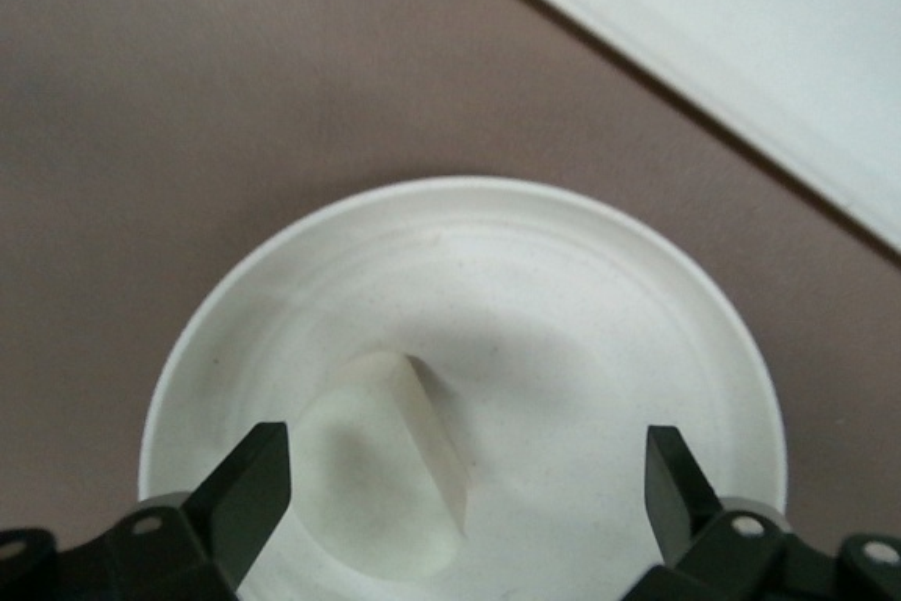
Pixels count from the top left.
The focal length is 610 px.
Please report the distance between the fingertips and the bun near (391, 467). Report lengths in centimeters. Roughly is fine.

Roughly 2 centimeters.

